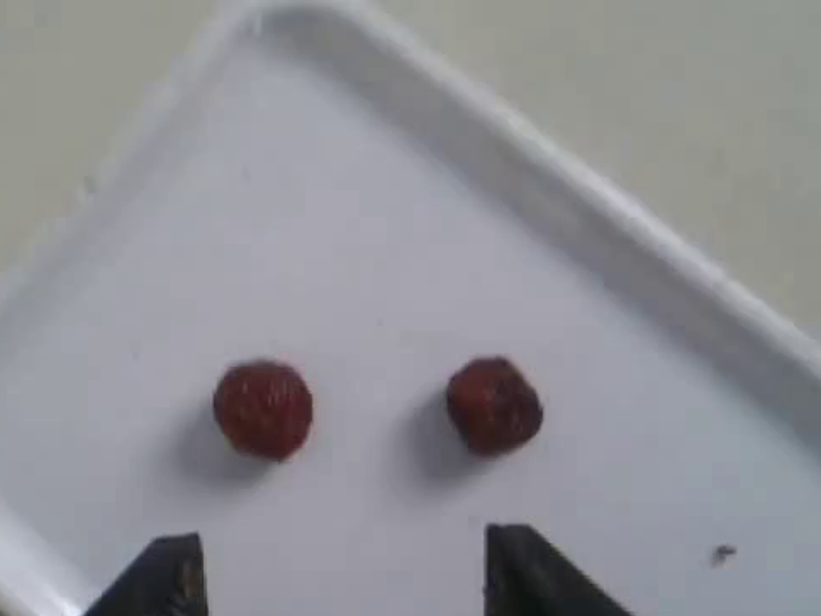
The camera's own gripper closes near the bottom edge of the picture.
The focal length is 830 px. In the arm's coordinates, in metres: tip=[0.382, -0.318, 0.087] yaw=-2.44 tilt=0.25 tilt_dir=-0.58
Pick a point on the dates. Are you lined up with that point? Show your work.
Dates: pixel (265, 409)
Where the gripper would land: (364, 439)
Error right in the image ≈ -0.024 m
Error up in the image ≈ 0.011 m
Image right, in the arm's axes = (cos(yaw), sin(yaw)) = (cos(-2.44), sin(-2.44)) = (-0.764, -0.645)
Image up, in the arm's axes = (-sin(yaw), cos(yaw)) = (0.645, -0.764)
Move = error right × image right + error up × image up = -0.024 × (-0.764, -0.645) + 0.011 × (0.645, -0.764) = (0.025, 0.007) m
Goal = tip + move = (0.382, -0.318) + (0.025, 0.007) = (0.407, -0.311) m
Length of the move = √(0.025² + 0.007²) = 0.026 m
Lined up (within 0.02 m)? 0.026 ≥ 0.02, so no
